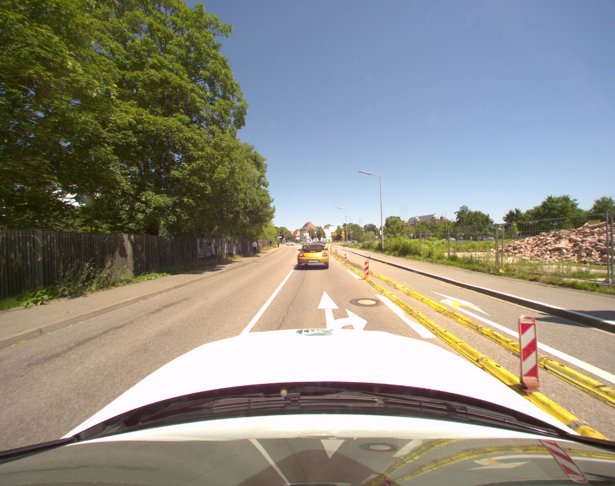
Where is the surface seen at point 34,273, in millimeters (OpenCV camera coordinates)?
(-7857, 874, 6509)

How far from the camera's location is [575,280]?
657 centimetres

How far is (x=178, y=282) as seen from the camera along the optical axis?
926cm

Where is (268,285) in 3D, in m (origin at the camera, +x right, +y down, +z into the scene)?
(-1.65, 1.65, 8.82)

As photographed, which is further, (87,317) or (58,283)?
(58,283)

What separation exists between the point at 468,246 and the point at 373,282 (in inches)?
867

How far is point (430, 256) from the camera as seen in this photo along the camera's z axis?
49.0 ft

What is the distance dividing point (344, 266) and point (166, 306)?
10.6 metres

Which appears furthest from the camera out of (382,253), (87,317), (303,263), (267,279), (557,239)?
(382,253)

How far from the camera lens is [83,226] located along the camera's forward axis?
8779 millimetres

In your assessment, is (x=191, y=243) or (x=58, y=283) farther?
(x=191, y=243)

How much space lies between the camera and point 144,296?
272 inches

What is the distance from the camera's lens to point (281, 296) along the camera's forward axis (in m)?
6.81

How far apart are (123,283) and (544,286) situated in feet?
46.1

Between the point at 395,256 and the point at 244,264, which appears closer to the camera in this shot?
the point at 244,264

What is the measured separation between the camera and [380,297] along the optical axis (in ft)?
20.8

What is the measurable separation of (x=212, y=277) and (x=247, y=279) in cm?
227

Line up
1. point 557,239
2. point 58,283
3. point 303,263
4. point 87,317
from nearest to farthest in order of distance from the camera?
point 87,317 < point 58,283 < point 303,263 < point 557,239

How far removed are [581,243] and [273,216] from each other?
872 inches

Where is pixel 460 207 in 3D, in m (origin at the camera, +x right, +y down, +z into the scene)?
(43.86, -10.10, 68.00)

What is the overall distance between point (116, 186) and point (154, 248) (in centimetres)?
370

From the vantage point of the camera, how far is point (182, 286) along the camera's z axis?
29.0ft

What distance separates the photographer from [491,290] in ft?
21.5
